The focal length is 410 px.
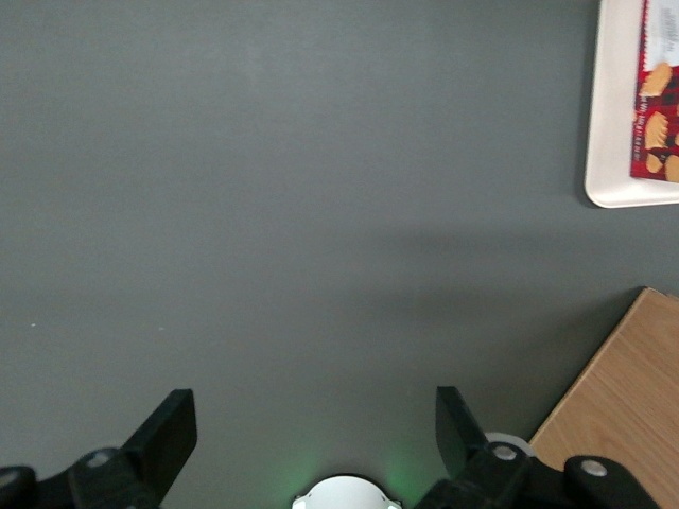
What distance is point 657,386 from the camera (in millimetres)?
480

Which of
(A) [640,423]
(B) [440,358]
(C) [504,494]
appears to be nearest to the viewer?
(C) [504,494]

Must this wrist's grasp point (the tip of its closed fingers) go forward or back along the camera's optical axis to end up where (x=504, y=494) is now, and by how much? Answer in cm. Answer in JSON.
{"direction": "back", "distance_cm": 7.6}

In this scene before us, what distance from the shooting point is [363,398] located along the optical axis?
639 mm

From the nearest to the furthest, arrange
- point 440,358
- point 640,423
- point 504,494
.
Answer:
point 504,494 < point 640,423 < point 440,358

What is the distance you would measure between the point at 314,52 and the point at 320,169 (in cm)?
13.8

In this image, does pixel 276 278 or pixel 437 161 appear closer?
pixel 437 161

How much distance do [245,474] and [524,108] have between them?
2.308 ft

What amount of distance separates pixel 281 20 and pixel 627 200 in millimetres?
483

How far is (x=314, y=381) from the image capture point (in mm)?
634

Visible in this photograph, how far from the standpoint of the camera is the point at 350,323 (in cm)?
60.1

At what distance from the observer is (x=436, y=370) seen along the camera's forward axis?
61.7 centimetres

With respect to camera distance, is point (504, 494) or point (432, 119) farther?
point (432, 119)

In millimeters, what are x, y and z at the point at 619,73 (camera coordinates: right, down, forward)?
(323, -218, 478)

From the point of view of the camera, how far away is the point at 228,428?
0.67 metres

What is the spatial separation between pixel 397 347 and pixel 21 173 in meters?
0.57

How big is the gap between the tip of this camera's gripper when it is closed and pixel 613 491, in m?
0.10

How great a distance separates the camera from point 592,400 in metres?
0.56

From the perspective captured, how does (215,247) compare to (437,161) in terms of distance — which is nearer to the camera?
(437,161)

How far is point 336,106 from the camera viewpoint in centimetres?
50.9

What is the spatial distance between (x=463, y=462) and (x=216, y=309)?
0.54 m

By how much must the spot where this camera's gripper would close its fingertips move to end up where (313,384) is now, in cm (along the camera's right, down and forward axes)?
(-3.3, 14.0, 47.3)

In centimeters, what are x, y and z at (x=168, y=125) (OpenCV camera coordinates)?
(-22.4, -17.3, 52.6)

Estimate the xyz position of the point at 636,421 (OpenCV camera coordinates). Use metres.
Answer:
(0.348, 0.192, 0.485)

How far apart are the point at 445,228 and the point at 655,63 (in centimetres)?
30.0

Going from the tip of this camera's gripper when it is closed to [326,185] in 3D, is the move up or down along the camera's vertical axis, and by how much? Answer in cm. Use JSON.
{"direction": "up", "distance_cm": 15.1}

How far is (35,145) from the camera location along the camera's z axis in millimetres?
543
